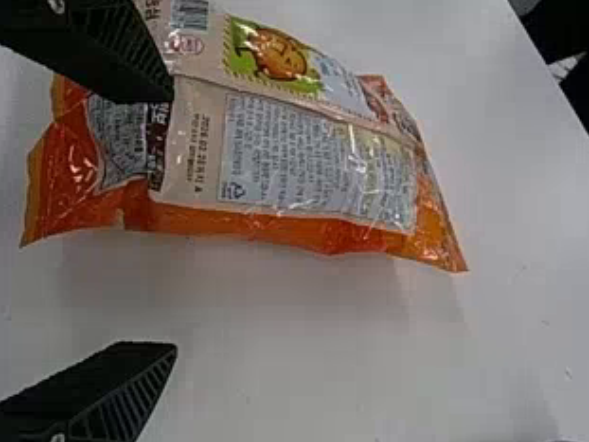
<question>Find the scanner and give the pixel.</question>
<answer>not in view</answer>
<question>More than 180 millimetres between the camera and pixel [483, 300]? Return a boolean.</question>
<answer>true</answer>
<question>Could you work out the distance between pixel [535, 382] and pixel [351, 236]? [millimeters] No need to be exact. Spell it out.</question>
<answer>one hundred seventy millimetres</answer>
